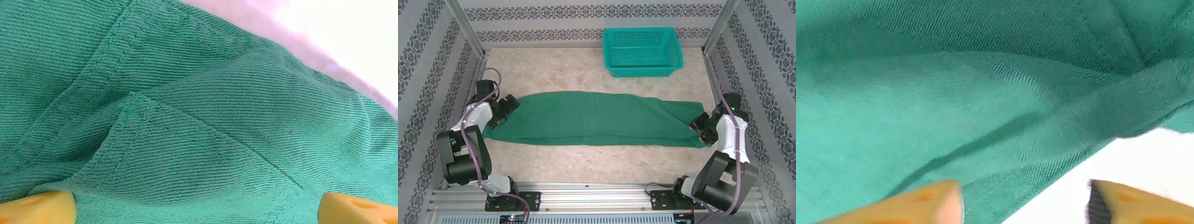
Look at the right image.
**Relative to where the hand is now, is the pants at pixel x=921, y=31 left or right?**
For the pants at pixel x=921, y=31, it's left.

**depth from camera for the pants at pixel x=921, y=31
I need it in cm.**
Its depth is about 17.6cm.

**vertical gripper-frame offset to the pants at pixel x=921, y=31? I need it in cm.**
Go 1.4cm up.

